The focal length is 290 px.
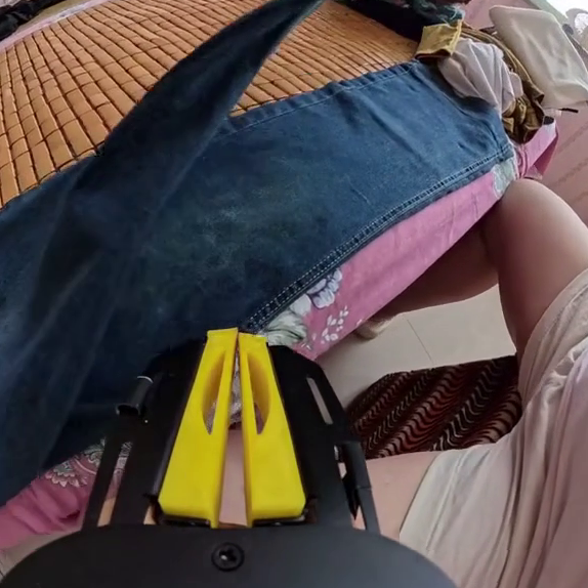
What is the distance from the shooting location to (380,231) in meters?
0.27

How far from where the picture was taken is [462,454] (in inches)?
8.05

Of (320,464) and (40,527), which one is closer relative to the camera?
(320,464)

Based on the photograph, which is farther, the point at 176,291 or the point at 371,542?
the point at 176,291

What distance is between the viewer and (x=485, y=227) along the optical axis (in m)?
0.45

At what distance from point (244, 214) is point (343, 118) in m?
0.18

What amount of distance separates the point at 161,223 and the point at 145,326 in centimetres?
8.3

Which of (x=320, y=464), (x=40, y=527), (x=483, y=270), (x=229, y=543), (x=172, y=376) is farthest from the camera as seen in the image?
(x=483, y=270)

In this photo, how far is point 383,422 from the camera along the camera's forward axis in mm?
496

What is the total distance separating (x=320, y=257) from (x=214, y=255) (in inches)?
3.44

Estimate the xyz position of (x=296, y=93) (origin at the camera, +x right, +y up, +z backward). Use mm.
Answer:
(13, 255, -324)

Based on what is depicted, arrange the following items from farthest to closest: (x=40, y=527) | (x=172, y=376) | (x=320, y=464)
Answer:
(x=40, y=527) > (x=172, y=376) > (x=320, y=464)

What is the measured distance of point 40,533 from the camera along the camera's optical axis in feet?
0.44

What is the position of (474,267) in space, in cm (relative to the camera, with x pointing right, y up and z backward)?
(33.8, 5.6, -49.0)

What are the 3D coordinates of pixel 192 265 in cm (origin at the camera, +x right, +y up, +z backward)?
(-7.6, 2.2, -20.9)

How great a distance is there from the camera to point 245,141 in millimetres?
258

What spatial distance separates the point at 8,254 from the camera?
0.17m

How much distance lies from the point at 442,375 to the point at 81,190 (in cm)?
57.5

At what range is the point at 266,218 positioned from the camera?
23.6 centimetres

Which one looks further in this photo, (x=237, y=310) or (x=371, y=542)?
(x=237, y=310)

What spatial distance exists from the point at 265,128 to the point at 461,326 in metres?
0.94

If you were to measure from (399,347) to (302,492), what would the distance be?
0.82 m

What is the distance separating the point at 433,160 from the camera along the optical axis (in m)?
0.33
